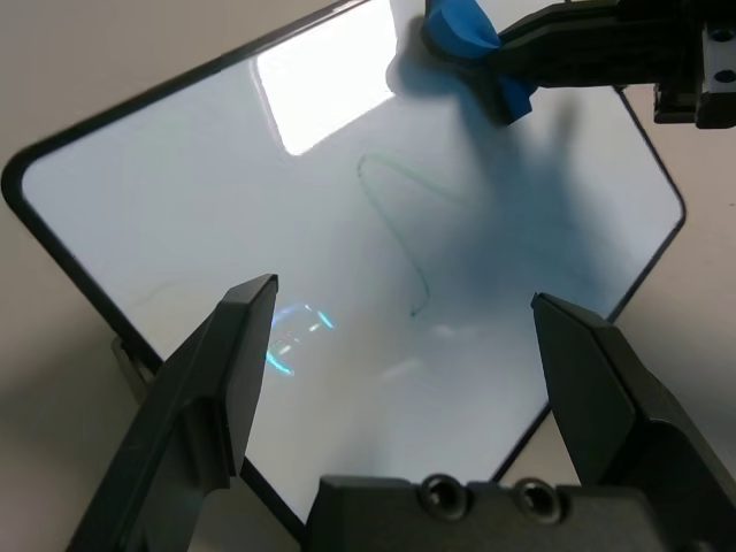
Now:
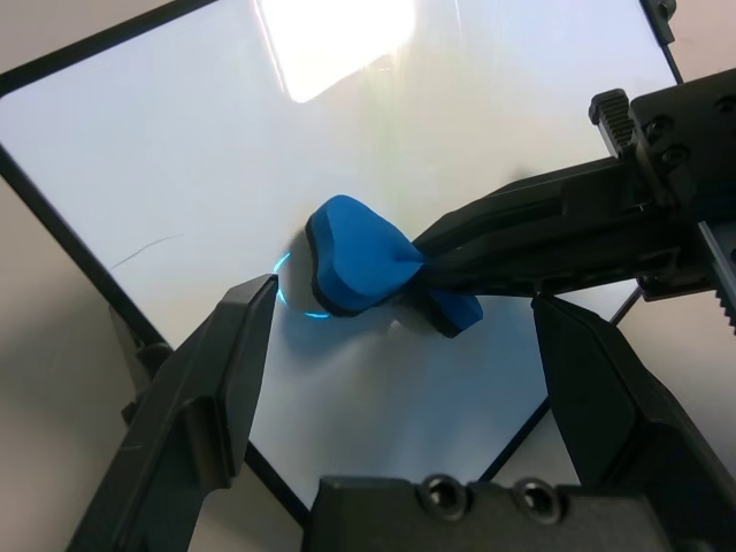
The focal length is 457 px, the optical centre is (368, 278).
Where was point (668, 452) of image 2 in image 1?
on the gripper
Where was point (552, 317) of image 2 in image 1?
on the gripper
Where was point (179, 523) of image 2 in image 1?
on the gripper
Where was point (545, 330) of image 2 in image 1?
on the gripper
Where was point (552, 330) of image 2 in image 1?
on the gripper
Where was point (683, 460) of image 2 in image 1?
on the gripper
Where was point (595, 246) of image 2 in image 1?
moved
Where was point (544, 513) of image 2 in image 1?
on the gripper
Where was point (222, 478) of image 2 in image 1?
on the gripper
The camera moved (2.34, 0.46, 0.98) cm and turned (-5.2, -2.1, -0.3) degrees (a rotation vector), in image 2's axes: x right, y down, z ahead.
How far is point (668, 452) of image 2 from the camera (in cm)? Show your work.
In image 1: it moves with the camera, so can't triangulate
Depth by eye ≈ 7.8 cm
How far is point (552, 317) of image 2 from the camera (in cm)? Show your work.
In image 1: it moves with the camera, so can't triangulate
Depth by eye ≈ 11.2 cm
